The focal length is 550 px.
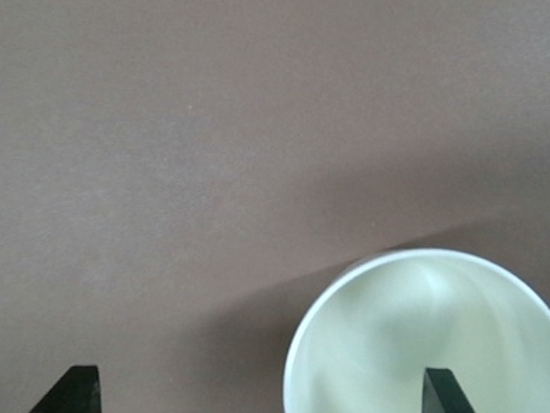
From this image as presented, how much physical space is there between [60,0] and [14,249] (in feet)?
0.356

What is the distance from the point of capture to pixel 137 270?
235 millimetres

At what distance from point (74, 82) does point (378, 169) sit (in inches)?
5.27

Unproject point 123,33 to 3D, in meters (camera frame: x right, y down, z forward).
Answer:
(-0.064, -0.074, 0.232)

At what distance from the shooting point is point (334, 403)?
0.660 ft

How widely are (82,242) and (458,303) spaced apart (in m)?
0.157

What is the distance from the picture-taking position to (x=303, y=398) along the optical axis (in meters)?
0.178

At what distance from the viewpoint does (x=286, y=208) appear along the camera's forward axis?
0.229m

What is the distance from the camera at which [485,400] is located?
0.185 m

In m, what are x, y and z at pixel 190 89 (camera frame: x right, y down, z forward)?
(-0.036, -0.049, 0.231)

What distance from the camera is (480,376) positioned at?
193 millimetres

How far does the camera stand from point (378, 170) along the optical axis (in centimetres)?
22.5

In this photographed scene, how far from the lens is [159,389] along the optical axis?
0.772 feet

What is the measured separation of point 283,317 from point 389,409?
5.5cm

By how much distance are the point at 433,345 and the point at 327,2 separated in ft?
0.481

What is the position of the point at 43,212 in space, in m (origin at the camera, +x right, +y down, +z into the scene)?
(-0.099, 0.003, 0.238)

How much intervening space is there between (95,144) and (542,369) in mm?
188

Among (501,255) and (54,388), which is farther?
(501,255)

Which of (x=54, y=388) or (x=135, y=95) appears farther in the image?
(x=135, y=95)

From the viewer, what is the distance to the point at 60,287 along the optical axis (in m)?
0.238
